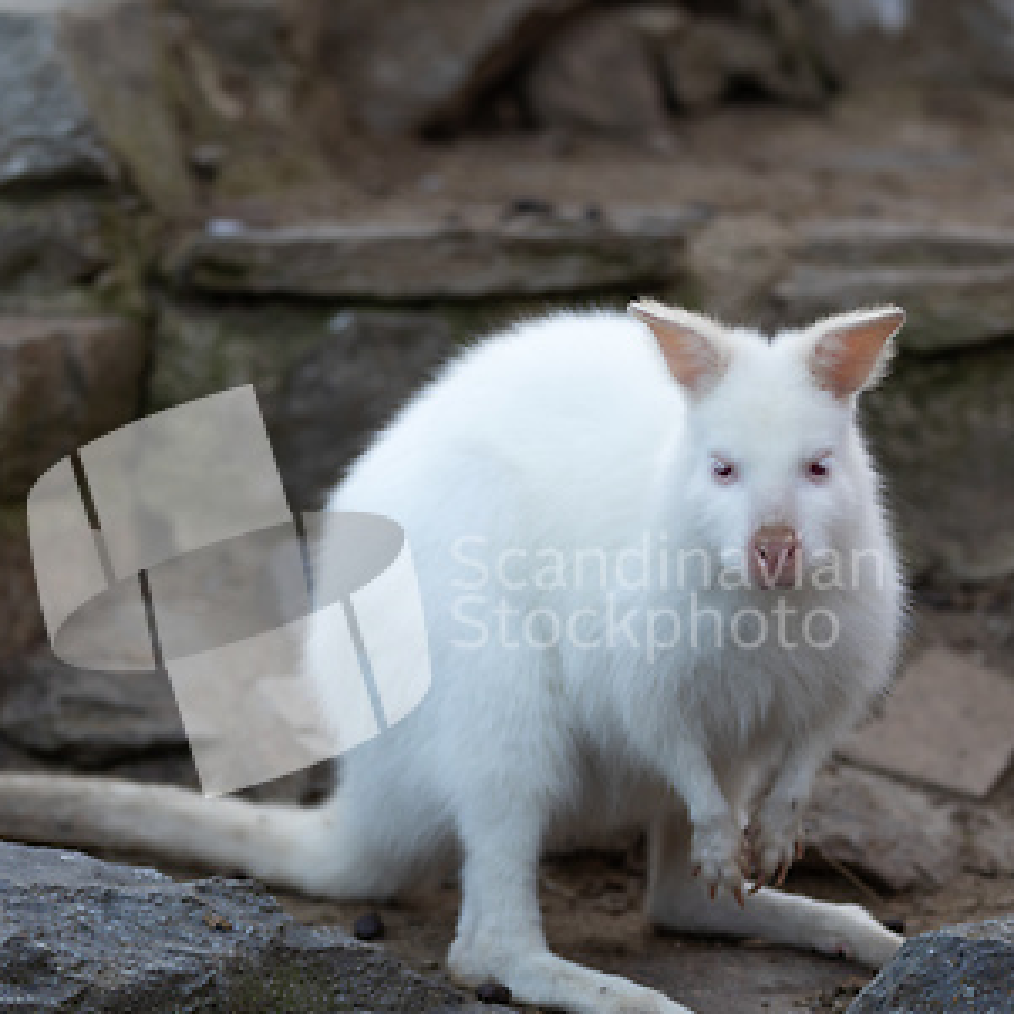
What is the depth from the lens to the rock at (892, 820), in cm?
345.3
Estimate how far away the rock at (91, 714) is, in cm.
382.2
